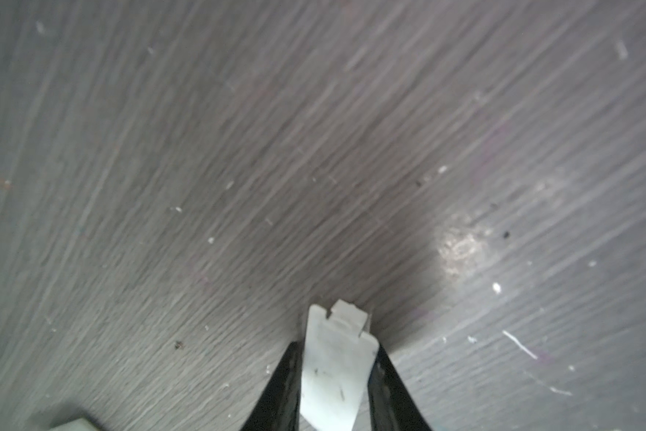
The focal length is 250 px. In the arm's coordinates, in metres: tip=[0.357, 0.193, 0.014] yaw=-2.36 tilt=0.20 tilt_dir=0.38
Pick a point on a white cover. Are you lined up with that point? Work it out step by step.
White cover: at (331, 380)
Where the gripper would land: (333, 354)
Offset right in the image ≈ -0.001 m
Offset up in the image ≈ -0.009 m
Image right, in the arm's axes = (cos(yaw), sin(yaw)) = (cos(-2.36), sin(-2.36)) = (-0.710, -0.704)
Image up, in the arm's axes = (-sin(yaw), cos(yaw)) = (0.704, -0.710)
Move = offset right × image right + offset up × image up = -0.001 × (-0.710, -0.704) + (-0.009) × (0.704, -0.710) = (-0.006, 0.007) m
Goal = tip + move = (0.357, 0.193) + (-0.006, 0.007) = (0.351, 0.200) m
Length of the move = √((-0.006)² + 0.007²) = 0.009 m
Lined up (within 0.02 m)? 0.009 < 0.02, so yes
